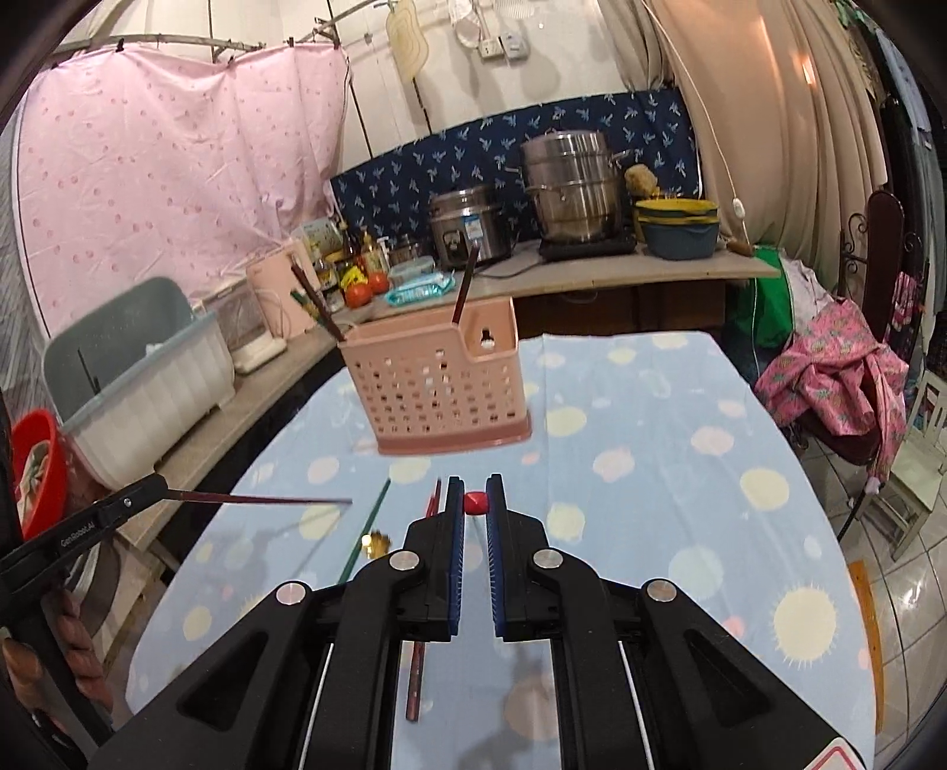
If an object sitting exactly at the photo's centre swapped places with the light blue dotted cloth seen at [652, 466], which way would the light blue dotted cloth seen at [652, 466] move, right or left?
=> left
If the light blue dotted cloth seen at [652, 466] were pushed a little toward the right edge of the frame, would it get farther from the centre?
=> yes
